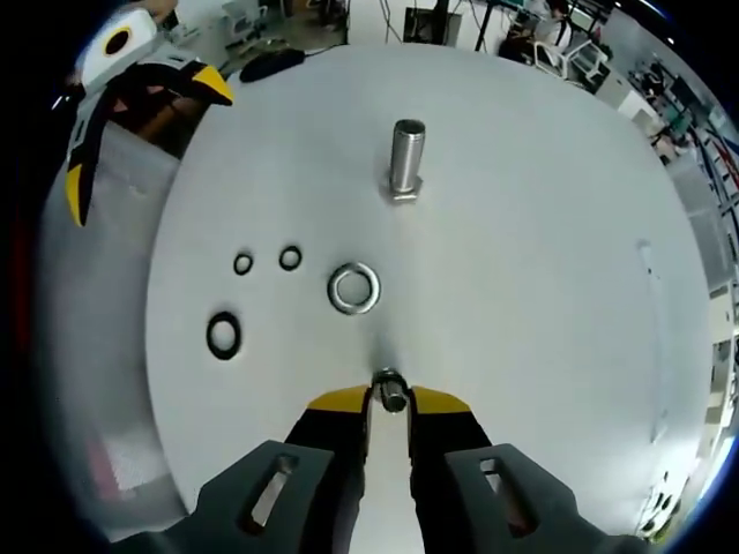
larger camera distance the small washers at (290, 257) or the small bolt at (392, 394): small washers
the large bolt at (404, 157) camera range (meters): 0.139
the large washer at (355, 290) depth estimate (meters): 0.160
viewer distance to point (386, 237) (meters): 0.172
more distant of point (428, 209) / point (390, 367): point (428, 209)
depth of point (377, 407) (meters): 0.139
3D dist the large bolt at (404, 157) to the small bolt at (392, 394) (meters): 0.138
